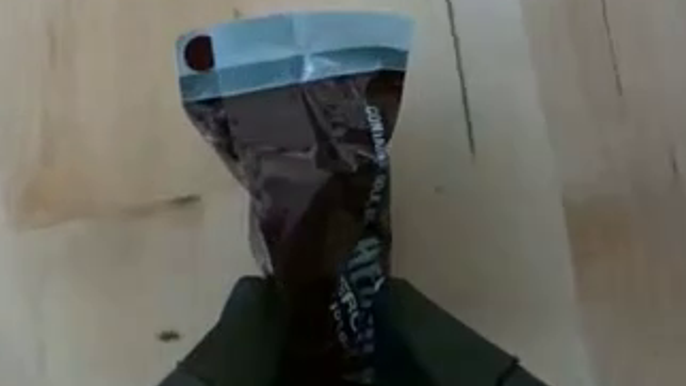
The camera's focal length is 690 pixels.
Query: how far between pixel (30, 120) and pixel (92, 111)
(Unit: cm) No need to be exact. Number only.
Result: 1
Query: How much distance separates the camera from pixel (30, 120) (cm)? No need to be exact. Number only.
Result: 10
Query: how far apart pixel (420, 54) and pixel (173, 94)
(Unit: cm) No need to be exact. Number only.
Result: 4
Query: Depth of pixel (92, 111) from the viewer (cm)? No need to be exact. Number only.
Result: 10
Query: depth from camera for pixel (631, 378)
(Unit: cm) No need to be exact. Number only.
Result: 11
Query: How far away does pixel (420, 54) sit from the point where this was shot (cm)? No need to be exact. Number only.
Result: 10
